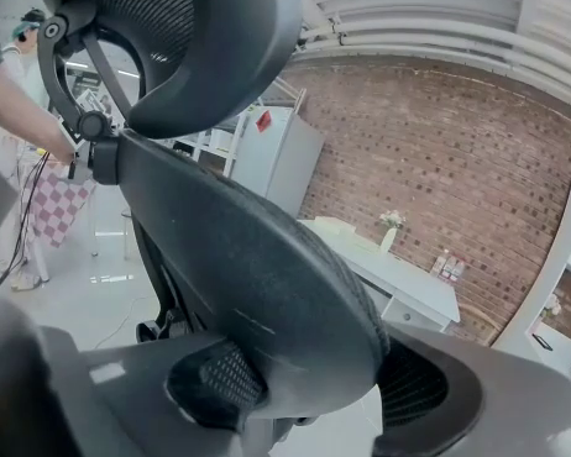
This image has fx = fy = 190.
* **distant one of pixel (412, 316), pixel (297, 68):** Pixel (297, 68).
* **3D dist pixel (469, 114) to pixel (235, 172):** 2.10 meters.
* **nearer to lens (pixel (375, 152) / pixel (488, 234)):** Pixel (488, 234).
* **pixel (375, 152) distance from pixel (412, 316):** 1.35 meters.
